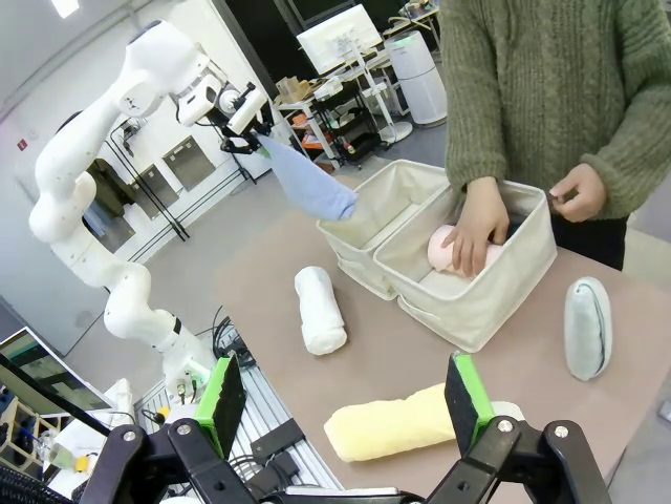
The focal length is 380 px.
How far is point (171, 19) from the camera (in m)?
3.410
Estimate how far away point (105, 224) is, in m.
3.620
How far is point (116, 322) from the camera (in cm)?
85.3
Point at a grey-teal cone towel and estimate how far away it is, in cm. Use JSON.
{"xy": [587, 327], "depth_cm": 40.2}
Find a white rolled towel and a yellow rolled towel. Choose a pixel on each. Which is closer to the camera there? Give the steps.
White rolled towel: pixel (319, 309), depth ~ 76.3 cm
Yellow rolled towel: pixel (393, 420), depth ~ 50.9 cm
Comparison: 50.9 < 76.3
Closer: yellow rolled towel
